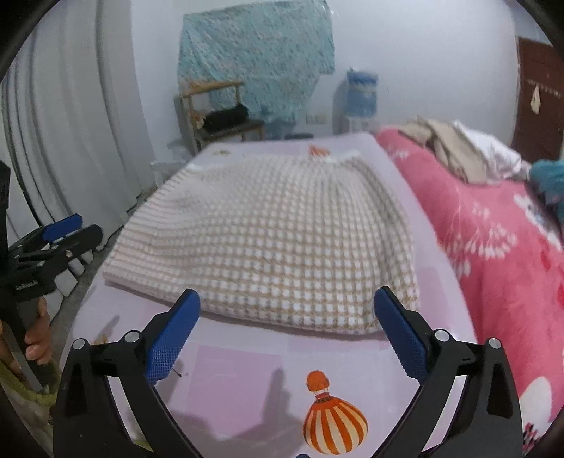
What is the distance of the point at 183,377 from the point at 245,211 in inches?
7.96

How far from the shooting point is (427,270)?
210 mm

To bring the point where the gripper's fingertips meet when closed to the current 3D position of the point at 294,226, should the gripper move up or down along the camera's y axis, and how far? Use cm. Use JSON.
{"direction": "up", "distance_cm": 4.3}

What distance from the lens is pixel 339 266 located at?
8.38 inches

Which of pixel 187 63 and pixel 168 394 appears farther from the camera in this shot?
pixel 187 63

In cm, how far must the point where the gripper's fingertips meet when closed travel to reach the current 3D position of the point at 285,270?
7.8

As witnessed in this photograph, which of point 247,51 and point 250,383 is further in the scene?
point 247,51

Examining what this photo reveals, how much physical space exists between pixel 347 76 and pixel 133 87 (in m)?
1.559

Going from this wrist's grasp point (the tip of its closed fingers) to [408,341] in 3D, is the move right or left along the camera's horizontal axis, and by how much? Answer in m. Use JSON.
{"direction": "right", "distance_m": 0.046}

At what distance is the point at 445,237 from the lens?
267 mm

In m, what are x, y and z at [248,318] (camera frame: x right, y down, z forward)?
(-0.038, 0.080, 0.186)

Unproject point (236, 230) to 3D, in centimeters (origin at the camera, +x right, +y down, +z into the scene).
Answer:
(-6.0, -0.2, 23.9)

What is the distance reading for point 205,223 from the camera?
0.857 ft

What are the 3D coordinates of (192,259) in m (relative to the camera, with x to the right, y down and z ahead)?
(-0.107, 0.030, 0.221)

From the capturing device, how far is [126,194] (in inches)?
48.31

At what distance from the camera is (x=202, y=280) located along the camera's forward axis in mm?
199

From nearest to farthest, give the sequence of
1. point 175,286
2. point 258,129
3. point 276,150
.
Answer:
1. point 175,286
2. point 276,150
3. point 258,129

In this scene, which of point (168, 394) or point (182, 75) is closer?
point (168, 394)

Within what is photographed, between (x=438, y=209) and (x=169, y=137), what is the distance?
182.4cm

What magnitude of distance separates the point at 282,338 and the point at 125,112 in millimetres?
1700

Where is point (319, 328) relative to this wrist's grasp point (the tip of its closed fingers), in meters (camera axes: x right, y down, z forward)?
(0.026, 0.049, 0.049)

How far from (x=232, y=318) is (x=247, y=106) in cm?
174.1

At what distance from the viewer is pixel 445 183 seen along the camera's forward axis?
332mm

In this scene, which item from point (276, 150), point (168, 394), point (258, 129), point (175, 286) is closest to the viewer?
point (168, 394)

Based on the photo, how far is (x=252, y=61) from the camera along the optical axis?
1269mm

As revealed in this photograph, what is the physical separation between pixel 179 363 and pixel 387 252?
23.5cm

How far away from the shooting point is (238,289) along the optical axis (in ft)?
0.628
